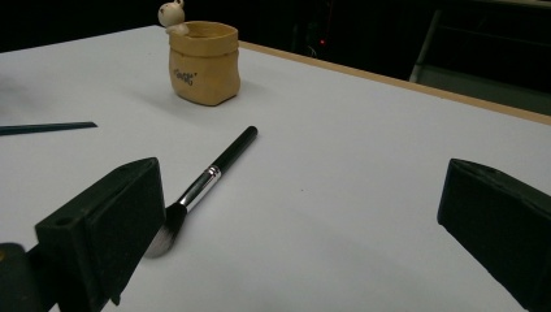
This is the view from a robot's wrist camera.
**Question:** Which is more close to camera, the tan sack-shaped pot or the silver ferrule?
**Answer:** silver ferrule

**Question:** The tan sack-shaped pot less wide than 110 mm? (Y/N)
**Answer:** Y

